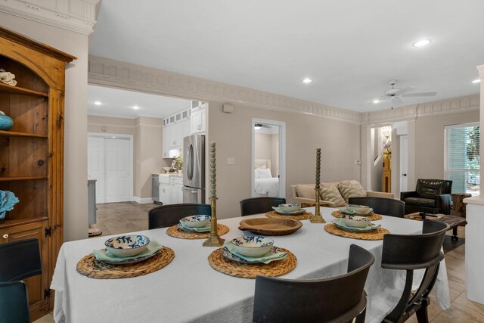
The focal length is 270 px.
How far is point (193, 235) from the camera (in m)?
1.495
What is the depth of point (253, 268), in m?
1.003
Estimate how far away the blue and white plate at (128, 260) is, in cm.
102.5
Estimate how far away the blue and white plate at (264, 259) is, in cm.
107.9
